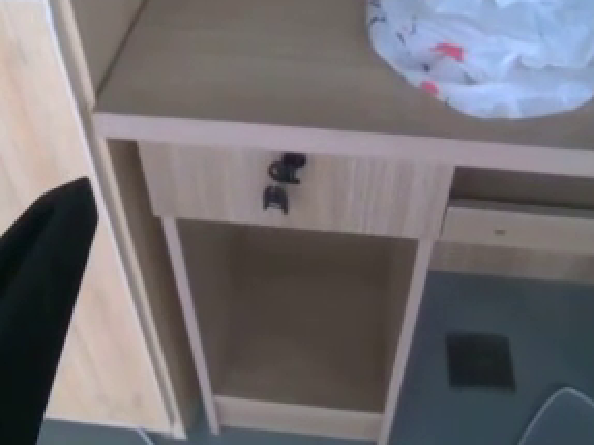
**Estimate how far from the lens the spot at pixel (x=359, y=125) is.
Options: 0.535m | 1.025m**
0.535m

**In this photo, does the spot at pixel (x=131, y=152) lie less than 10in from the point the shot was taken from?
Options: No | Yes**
No

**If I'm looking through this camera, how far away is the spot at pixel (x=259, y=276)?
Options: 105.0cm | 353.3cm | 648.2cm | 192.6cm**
105.0cm

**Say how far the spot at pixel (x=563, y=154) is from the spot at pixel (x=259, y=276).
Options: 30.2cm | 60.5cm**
60.5cm

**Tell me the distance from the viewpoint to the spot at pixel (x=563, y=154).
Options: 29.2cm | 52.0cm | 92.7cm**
52.0cm

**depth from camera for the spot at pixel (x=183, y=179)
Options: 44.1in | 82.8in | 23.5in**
23.5in

